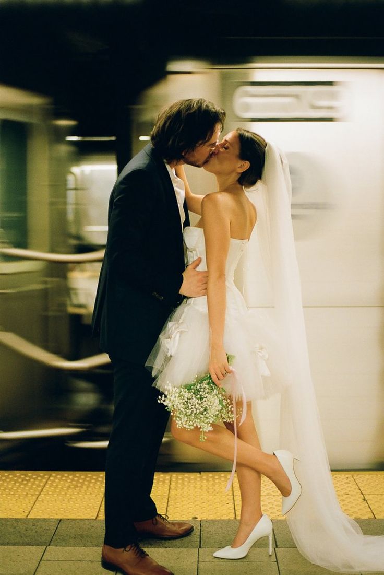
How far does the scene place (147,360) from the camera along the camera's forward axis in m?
2.71

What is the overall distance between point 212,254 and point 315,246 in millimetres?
1115

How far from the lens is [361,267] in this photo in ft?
11.9

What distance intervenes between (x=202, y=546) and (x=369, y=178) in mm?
2052

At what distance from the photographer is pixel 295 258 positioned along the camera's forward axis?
290cm

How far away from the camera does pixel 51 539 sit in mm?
2973

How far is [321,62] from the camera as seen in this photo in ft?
11.6

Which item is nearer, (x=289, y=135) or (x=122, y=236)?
(x=122, y=236)

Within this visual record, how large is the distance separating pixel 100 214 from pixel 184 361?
1290 mm

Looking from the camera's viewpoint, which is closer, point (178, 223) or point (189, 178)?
point (178, 223)

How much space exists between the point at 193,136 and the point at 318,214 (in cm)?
114

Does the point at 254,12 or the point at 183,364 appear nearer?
the point at 183,364

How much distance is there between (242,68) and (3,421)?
7.73 ft

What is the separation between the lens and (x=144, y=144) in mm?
3629

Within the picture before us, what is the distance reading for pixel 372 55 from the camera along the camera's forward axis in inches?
139

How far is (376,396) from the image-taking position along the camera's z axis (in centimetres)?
368

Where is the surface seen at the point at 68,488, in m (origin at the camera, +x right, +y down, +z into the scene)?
(-0.66, 1.07, 3.55)

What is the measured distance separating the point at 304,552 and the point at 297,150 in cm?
199

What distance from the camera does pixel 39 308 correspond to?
374cm

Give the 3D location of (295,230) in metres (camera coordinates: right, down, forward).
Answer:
(0.55, -0.31, 3.59)

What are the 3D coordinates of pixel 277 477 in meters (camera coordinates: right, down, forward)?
(0.35, 0.78, 2.75)
